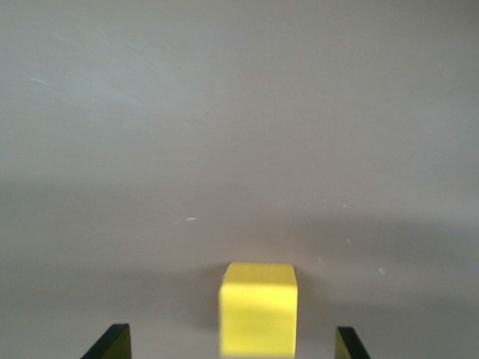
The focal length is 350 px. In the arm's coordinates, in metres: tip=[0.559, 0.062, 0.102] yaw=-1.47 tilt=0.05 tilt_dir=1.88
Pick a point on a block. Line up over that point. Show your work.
Block: pixel (258, 310)
Where the gripper would land: (245, 289)
Gap right in the picture ≈ 0.008 m
Gap up in the picture ≈ -0.014 m
Picture right, in the arm's axes = (cos(yaw), sin(yaw)) = (cos(-1.47), sin(-1.47)) = (0.101, -0.995)
Picture up, in the arm's axes = (-sin(yaw), cos(yaw)) = (0.995, 0.101)
Move = gap right × picture right + gap up × picture up = 0.008 × (0.101, -0.995) + (-0.014) × (0.995, 0.101) = (-0.013, -0.009) m
Target = tip + move = (0.559, 0.062) + (-0.013, -0.009) = (0.546, 0.053) m
Distance to move = √((-0.013)² + (-0.009)²) = 0.016 m
Lined up before moving (within 0.02 m)? 0.016 < 0.02, so yes
